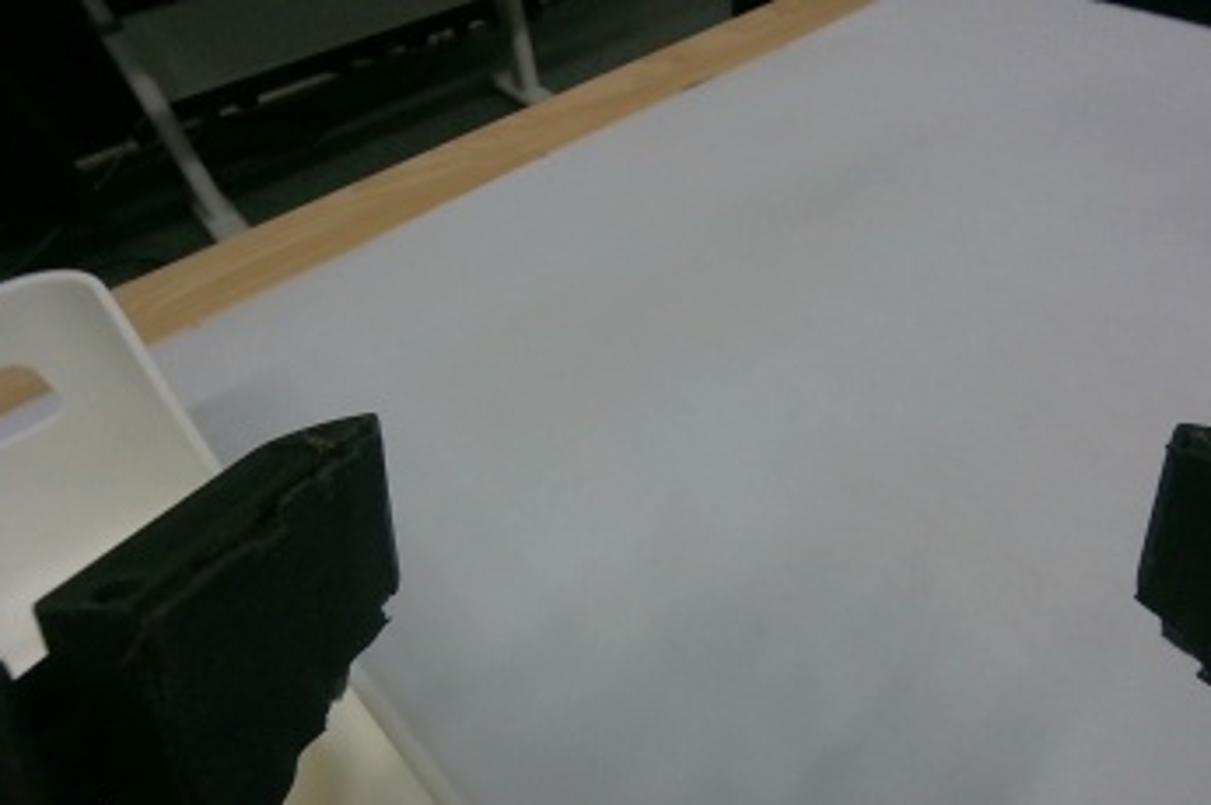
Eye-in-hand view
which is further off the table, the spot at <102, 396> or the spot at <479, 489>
Of the spot at <102, 396> and the spot at <479, 489>, the spot at <102, 396> is higher.
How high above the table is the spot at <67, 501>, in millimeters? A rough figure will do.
The spot at <67, 501> is 28 mm above the table.
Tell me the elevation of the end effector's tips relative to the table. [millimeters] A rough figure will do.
The tool tip's height over the table is 127 mm.
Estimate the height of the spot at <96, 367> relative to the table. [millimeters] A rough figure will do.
The spot at <96, 367> is 66 mm above the table.
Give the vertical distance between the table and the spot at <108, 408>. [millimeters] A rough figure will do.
Relative to the table, the height of the spot at <108, 408> is 51 mm.
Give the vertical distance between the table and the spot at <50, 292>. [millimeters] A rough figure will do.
Relative to the table, the height of the spot at <50, 292> is 91 mm.
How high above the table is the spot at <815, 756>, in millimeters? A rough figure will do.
The spot at <815, 756> is 0 mm above the table.
